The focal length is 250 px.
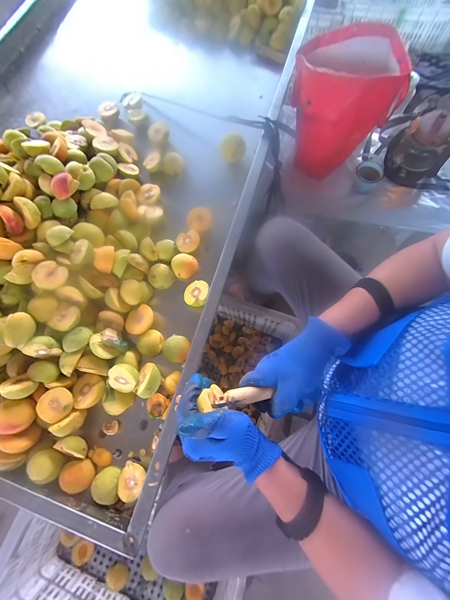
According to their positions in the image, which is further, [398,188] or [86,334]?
[398,188]

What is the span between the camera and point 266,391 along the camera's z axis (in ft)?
1.085

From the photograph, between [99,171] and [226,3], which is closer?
[99,171]

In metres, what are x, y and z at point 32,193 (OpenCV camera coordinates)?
(-0.431, -0.240, 0.560)

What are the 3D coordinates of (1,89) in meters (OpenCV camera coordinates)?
(-0.746, -0.701, 0.830)

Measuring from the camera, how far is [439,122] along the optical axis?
2.063 ft

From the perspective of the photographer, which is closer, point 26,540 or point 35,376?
point 35,376

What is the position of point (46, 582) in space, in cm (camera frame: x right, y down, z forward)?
(-47.1, 74.5, 66.0)

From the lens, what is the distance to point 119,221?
61.3 cm

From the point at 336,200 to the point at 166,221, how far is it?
522 mm

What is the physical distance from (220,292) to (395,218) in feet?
1.950

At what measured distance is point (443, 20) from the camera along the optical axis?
3.388 feet

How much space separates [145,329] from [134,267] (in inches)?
5.60

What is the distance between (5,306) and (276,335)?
2.436 feet

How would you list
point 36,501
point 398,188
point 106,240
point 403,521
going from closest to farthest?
point 403,521
point 36,501
point 106,240
point 398,188

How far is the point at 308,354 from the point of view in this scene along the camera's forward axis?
0.319 meters

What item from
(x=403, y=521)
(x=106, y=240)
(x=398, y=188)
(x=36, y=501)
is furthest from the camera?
(x=398, y=188)

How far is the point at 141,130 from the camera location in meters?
0.757

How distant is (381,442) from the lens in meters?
0.250

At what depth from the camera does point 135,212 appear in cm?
61.3

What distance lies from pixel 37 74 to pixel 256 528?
4.572 feet

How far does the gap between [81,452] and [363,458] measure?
0.469m

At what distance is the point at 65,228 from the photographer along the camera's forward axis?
0.520 meters
